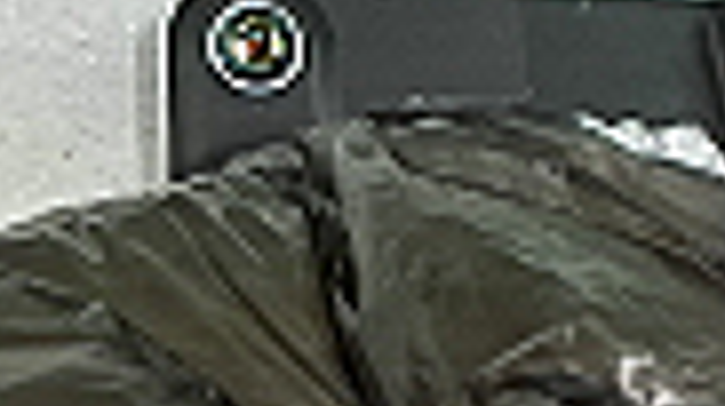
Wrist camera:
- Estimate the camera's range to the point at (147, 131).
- 702 millimeters.
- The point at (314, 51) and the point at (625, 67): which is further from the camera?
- The point at (625, 67).
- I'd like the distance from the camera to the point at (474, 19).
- 476 millimeters.
